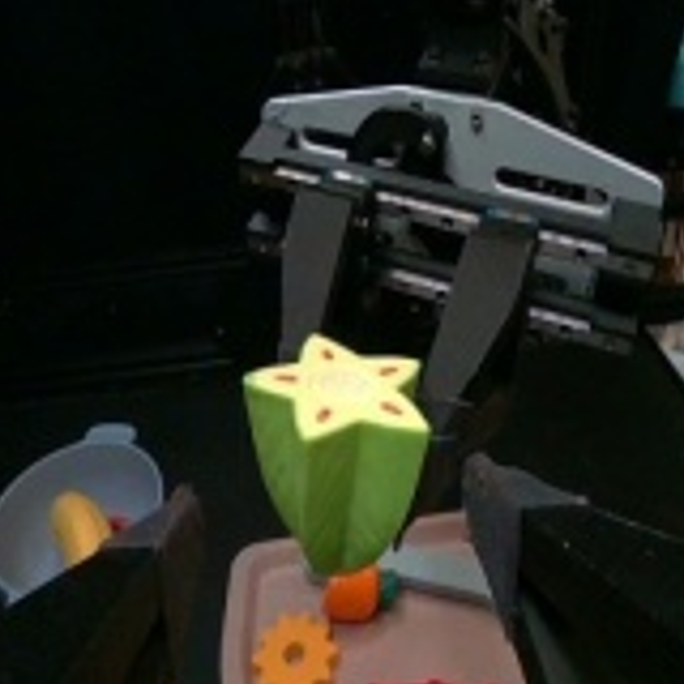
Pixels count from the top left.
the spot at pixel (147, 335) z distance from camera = 27.4 inches
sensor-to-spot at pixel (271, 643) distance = 16.3 inches
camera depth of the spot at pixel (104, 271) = 31.0 inches
